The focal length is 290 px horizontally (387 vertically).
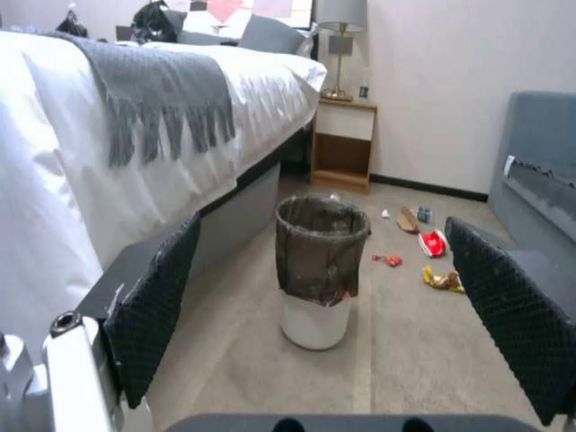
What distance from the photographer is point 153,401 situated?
23.54 inches

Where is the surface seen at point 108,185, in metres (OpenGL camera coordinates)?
(-0.307, 0.042, -0.501)

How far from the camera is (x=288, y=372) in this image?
70.2 cm

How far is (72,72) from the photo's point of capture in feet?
1.499

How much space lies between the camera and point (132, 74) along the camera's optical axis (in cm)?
55.2

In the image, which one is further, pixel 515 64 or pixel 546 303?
pixel 515 64

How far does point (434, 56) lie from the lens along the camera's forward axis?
186.6 cm

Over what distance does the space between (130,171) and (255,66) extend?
2.311 ft

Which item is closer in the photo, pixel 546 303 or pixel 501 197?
pixel 546 303

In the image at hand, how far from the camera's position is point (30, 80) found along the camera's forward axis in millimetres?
403

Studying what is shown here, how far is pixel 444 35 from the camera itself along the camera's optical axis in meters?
1.824

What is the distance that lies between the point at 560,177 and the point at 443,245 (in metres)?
0.486

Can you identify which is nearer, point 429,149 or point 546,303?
point 546,303

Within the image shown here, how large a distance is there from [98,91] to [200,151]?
272mm

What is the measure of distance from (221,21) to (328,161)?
1076 mm

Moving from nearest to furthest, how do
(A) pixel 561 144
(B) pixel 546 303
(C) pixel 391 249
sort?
1. (B) pixel 546 303
2. (C) pixel 391 249
3. (A) pixel 561 144

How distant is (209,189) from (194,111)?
0.589 feet

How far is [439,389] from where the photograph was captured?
27.63 inches

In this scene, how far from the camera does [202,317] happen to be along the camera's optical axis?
2.705 feet

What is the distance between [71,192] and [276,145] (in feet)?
3.319

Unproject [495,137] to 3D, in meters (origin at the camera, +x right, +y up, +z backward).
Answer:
(1.356, 0.394, -1.888)

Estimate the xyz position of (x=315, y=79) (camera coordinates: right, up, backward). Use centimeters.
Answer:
(15.6, 56.2, -157.8)

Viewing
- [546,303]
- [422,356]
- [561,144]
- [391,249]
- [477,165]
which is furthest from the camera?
[477,165]
